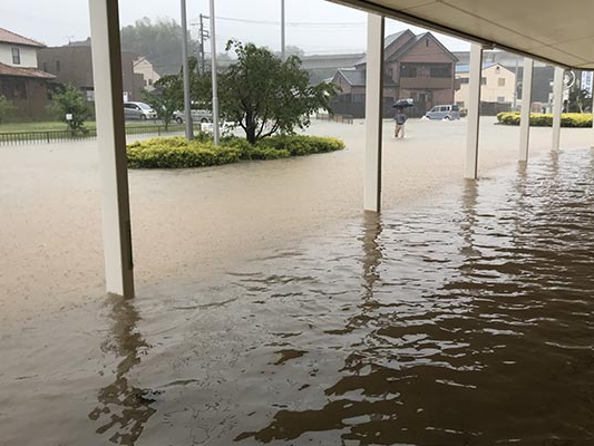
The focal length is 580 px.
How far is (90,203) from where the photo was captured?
9.84 meters

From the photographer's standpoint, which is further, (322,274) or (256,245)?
(256,245)

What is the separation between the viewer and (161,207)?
30.5 feet

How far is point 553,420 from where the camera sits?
2.77 m

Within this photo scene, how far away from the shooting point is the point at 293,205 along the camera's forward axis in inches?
373

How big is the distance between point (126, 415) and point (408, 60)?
158 feet

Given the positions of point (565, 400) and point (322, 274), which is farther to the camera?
point (322, 274)

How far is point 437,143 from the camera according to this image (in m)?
23.6

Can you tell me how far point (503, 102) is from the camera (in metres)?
56.8

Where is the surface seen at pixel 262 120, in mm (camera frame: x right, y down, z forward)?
(-1090, -3216, 18327)

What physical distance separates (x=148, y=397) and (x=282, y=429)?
78cm

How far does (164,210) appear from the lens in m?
9.11

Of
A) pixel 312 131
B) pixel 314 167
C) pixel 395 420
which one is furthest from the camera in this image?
pixel 312 131

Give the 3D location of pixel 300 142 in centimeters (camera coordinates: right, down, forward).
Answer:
(11, -267, 1917)

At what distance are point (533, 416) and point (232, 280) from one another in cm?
303

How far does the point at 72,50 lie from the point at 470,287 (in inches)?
1079

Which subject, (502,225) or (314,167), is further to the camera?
(314,167)

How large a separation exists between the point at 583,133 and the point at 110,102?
28.3 m

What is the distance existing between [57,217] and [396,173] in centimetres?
808

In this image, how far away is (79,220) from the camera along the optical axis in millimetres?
8388

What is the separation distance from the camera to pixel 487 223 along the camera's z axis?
765 cm

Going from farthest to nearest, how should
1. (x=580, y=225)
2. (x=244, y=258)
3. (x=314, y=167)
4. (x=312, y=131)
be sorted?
(x=312, y=131) → (x=314, y=167) → (x=580, y=225) → (x=244, y=258)

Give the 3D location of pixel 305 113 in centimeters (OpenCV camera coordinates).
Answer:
(28, -350, 1853)
